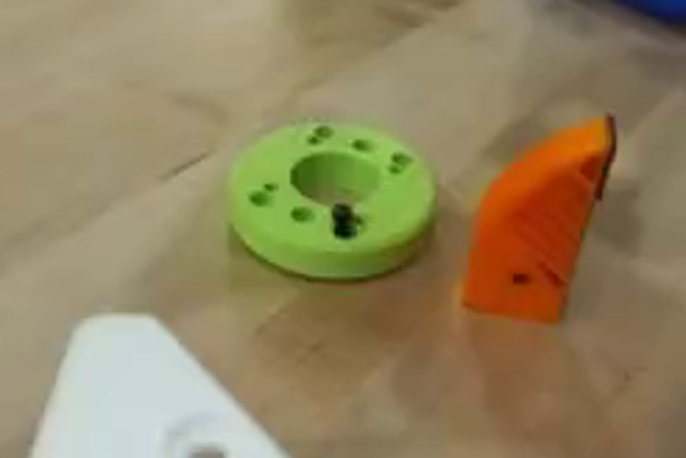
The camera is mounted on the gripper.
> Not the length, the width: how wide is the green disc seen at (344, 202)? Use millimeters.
84
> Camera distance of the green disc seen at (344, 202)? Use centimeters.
44.7
